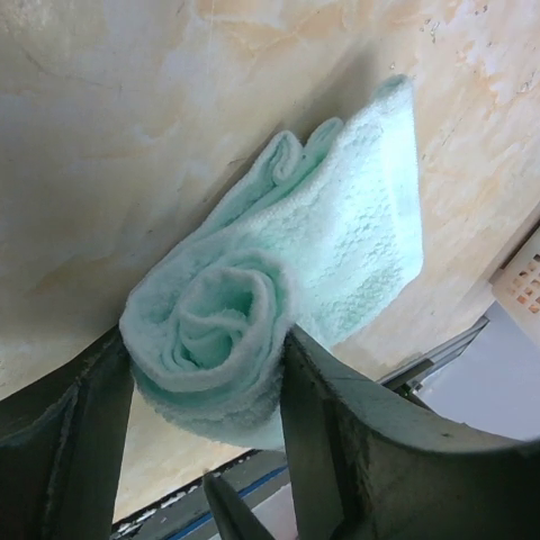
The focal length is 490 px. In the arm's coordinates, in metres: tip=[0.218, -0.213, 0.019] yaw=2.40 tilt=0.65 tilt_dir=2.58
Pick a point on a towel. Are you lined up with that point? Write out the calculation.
Towel: pixel (278, 280)
Spot straight below the gripper: (201, 333)
Offset right in the image ≈ 0.017 m
Offset up in the image ≈ 0.023 m
Image right, in the arm's axes = (cos(yaw), sin(yaw)) = (cos(2.40), sin(2.40)) = (-0.737, 0.675)
Image up, in the arm's axes = (-sin(yaw), cos(yaw)) = (-0.675, -0.737)
Move = offset right × image right + offset up × image up = 0.017 × (-0.737, 0.675) + 0.023 × (-0.675, -0.737) = (-0.028, -0.005) m
Target = tip + move = (0.218, -0.213) + (-0.028, -0.005) = (0.190, -0.218) m
Distance to move = √((-0.028)² + (-0.005)²) = 0.028 m
Lined up (within 0.02 m)? 0.028 ≥ 0.02, so no
